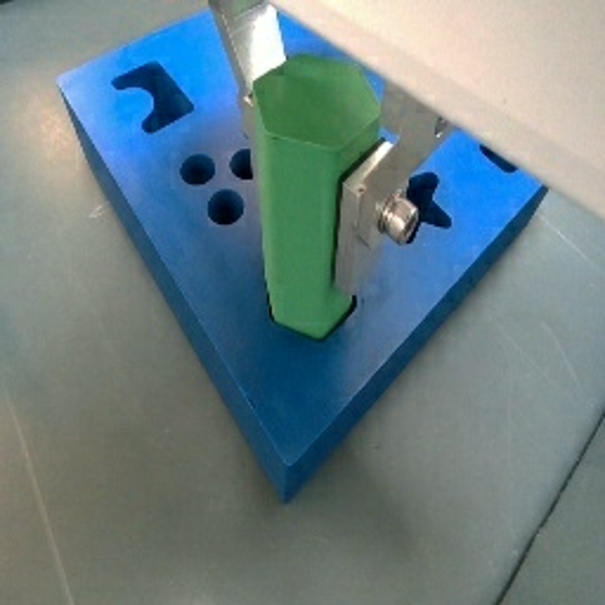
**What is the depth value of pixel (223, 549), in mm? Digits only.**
165

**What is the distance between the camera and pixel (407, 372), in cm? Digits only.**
20.6

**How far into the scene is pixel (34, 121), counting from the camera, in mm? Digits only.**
280

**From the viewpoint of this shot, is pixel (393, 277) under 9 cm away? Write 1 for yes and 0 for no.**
0

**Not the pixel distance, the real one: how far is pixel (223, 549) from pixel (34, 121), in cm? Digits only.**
27.7

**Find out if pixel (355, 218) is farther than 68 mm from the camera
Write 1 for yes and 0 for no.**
1

